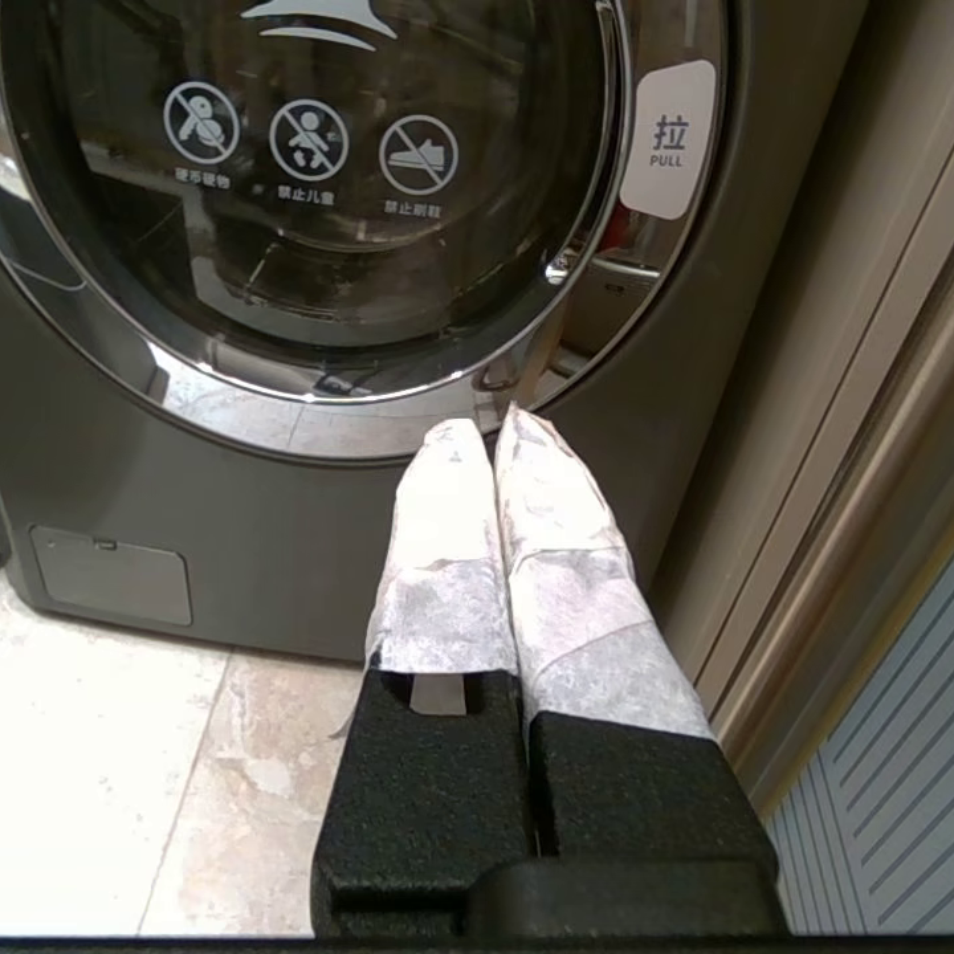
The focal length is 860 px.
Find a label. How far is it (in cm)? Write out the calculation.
Location: (677, 90)
Edge pixels: (657, 216), (681, 66)
Size in the image = √((681 - 657)² + (216 - 66)²) = 152 px
True size ≈ 9.5 cm
Depth = focal length × true size / size in the image = 860 × 9.5 / 152 = 53.8 cm
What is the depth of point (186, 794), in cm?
80.1
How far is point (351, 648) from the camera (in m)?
0.90
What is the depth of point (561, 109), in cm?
57.4
